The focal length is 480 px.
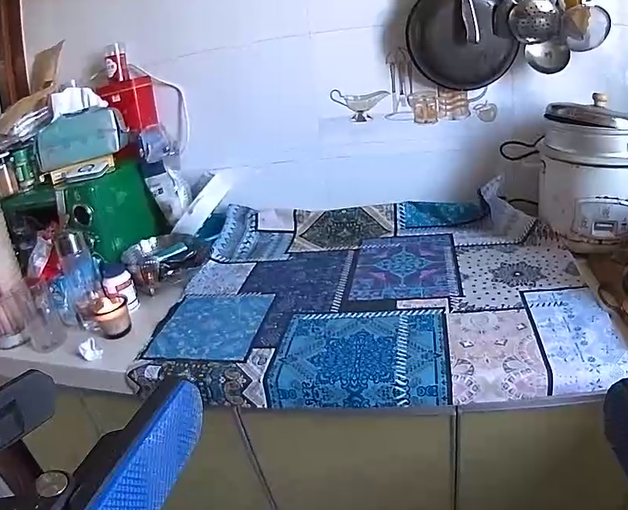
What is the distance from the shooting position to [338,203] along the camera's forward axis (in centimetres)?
109.7

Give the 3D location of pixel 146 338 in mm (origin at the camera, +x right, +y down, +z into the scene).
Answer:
(-291, 141, 778)

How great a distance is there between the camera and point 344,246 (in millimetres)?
1009

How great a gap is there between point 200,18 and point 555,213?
87.3 cm

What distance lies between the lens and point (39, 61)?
107.4cm

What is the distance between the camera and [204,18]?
3.202ft

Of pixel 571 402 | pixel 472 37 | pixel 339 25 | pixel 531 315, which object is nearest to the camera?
pixel 571 402

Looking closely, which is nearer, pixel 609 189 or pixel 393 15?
pixel 609 189

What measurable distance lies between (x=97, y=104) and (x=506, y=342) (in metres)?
0.946

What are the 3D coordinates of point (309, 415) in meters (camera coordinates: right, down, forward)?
(-0.012, 0.232, 0.668)

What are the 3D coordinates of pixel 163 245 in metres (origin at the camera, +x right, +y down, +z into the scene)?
(-0.317, -0.019, 0.968)

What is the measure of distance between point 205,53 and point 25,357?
747mm

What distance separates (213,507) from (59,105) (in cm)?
89.5

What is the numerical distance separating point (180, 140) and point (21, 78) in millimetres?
580

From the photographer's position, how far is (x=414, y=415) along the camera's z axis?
63.0 centimetres

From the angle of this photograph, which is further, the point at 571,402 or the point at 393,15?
the point at 393,15

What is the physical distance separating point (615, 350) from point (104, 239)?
916mm

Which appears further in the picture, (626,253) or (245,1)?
(245,1)

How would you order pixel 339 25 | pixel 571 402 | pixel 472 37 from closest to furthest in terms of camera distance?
pixel 571 402
pixel 472 37
pixel 339 25

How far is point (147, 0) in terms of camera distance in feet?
3.218

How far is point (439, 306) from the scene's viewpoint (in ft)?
2.407

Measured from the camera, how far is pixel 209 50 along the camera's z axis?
100.7cm

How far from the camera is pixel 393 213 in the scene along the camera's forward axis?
1058 millimetres
